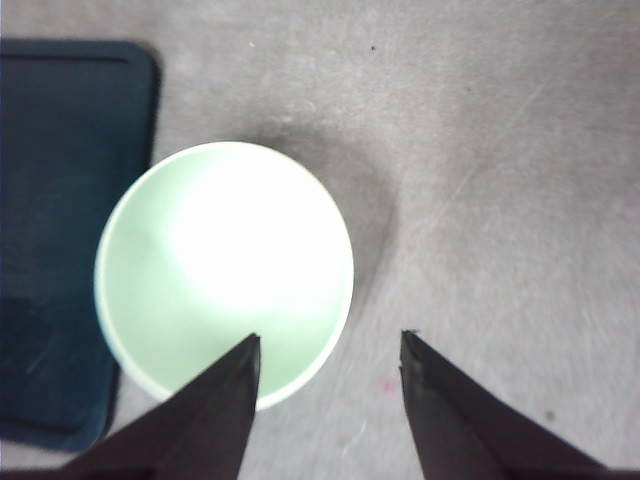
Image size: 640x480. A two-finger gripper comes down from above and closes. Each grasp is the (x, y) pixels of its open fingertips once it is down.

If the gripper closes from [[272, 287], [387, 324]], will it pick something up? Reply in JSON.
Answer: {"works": true}

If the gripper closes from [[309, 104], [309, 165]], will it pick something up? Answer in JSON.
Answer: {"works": false, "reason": "finger_hits_object"}

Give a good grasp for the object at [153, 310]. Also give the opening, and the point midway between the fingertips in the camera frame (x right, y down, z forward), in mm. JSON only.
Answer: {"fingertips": [[239, 200], [240, 139]], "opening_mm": 36, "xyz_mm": [-52, -40, 264]}

